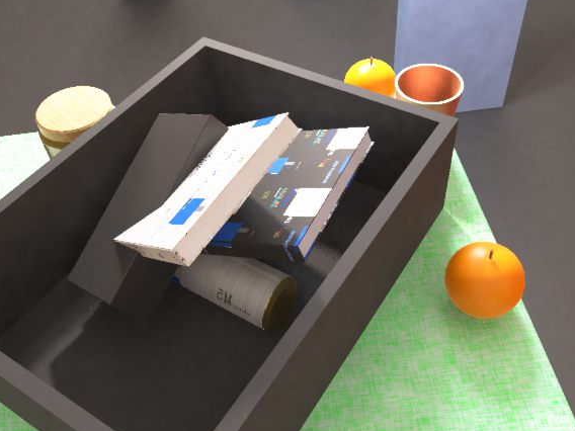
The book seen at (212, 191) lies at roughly 46 centimetres from the camera.
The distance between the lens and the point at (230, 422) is 40 centimetres.
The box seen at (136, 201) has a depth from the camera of 56 centimetres.
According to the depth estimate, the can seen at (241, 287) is 55 centimetres from the camera.
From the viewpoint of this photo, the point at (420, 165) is 54 centimetres away.
